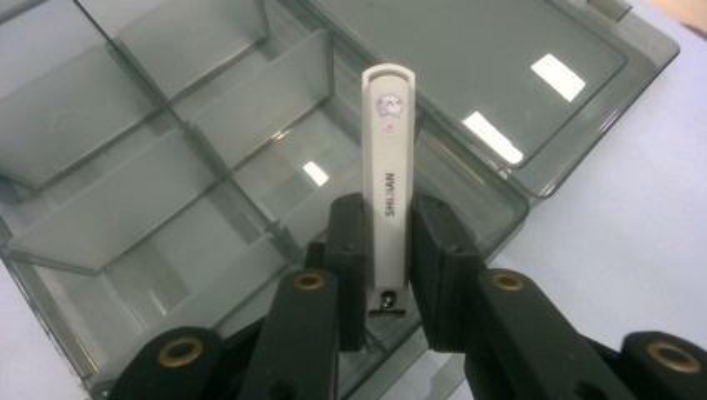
the slim white nail clipper at (387, 179) vs the surface at (240, 354) nearer	The surface at (240, 354)
the surface at (677, 184) vs the surface at (169, 25) nearer	The surface at (169, 25)
the surface at (89, 52) vs the surface at (252, 334) nearer	The surface at (252, 334)
distance from camera to the surface at (57, 169)	153 mm
the surface at (451, 192) camera range	159 mm
